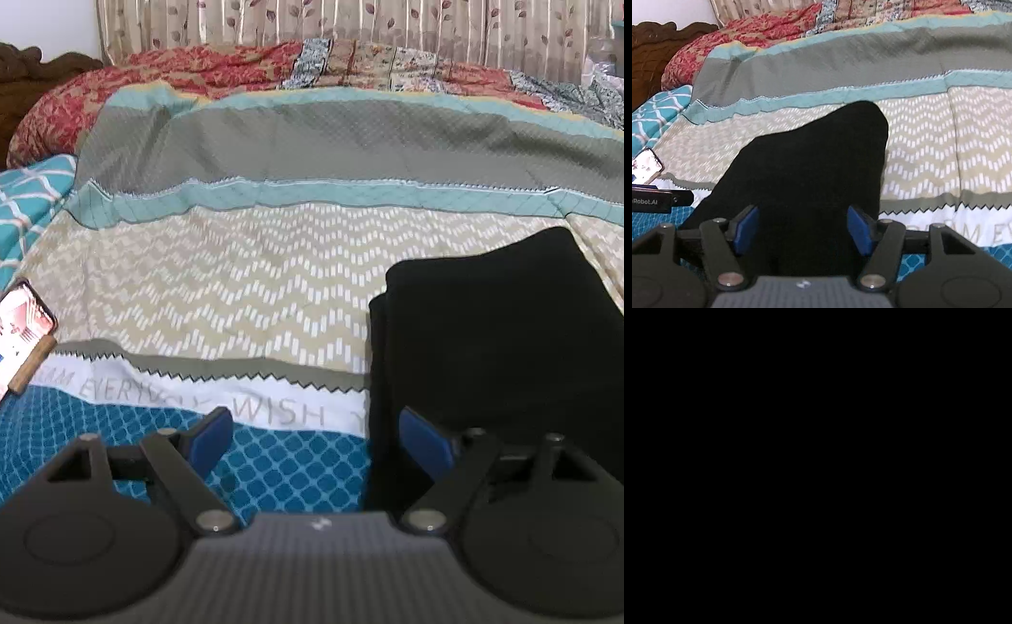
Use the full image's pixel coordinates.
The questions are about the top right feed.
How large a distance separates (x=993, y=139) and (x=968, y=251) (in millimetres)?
252

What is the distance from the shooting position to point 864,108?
27.3 centimetres

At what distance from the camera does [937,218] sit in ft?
0.647

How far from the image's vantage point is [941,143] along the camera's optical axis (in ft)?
0.947

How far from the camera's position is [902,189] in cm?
25.1

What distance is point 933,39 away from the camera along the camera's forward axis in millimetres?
535

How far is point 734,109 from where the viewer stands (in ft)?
2.162

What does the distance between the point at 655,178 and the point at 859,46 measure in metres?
0.645

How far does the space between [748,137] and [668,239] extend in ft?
1.351

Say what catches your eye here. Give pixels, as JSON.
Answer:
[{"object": "pants", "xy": [806, 168]}]

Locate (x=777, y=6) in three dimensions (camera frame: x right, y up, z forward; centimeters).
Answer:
(-25.3, 90.8, 125.5)

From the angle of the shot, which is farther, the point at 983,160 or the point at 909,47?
the point at 909,47

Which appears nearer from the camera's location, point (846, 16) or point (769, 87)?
point (769, 87)

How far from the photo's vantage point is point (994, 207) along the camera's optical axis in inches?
7.12

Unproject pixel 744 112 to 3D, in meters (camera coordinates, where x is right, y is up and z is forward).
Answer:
(-0.208, 0.113, 0.620)

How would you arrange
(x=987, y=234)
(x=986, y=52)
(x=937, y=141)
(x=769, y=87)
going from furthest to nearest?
1. (x=769, y=87)
2. (x=986, y=52)
3. (x=937, y=141)
4. (x=987, y=234)

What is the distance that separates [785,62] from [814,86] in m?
0.196

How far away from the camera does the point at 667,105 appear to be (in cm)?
73.7
